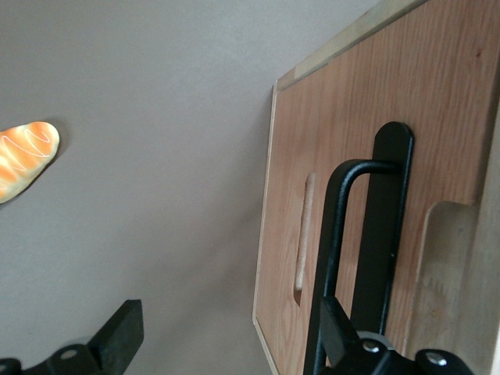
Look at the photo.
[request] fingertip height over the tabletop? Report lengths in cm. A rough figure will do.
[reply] 23
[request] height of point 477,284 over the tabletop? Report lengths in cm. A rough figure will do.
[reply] 29
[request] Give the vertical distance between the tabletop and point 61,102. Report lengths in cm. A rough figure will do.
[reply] 0
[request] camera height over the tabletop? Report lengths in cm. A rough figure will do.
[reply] 38
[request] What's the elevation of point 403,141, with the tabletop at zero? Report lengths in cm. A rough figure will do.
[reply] 25
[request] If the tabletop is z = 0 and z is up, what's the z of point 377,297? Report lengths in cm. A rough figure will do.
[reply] 25
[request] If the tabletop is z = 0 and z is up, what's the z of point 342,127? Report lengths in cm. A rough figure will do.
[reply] 18
